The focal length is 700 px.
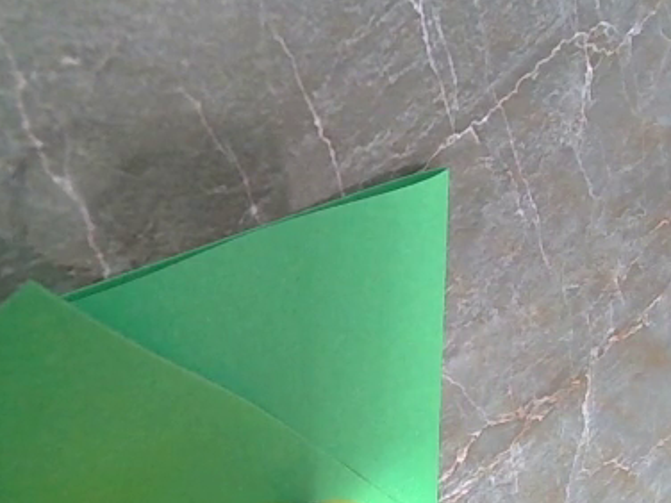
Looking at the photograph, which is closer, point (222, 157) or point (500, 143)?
point (222, 157)

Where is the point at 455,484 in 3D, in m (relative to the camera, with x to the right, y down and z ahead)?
(0.020, 0.039, 0.118)

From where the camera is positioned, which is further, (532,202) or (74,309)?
(532,202)

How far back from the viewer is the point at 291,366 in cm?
8.1

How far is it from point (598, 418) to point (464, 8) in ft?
0.325

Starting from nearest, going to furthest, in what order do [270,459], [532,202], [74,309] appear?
[74,309], [270,459], [532,202]

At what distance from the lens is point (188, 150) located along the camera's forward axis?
6.5cm

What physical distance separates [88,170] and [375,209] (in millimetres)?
35

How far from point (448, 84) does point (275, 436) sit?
4.7 centimetres

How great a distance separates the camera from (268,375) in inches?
3.09

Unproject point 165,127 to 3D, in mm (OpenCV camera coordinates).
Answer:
(-16, -11, 63)

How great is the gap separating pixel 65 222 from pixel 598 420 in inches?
4.95

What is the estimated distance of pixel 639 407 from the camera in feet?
0.537

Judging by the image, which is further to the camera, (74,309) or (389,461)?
(389,461)

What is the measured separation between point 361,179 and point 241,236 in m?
0.017

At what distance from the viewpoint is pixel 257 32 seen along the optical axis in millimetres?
67

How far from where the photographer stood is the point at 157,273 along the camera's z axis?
2.62 inches

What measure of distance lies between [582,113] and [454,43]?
3.4 centimetres

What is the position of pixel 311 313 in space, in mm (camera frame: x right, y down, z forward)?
(-3, 7, 81)

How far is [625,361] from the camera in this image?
5.92 inches

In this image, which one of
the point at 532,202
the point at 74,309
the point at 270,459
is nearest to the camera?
the point at 74,309

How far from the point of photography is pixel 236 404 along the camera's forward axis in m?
0.076

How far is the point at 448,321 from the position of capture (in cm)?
10.2
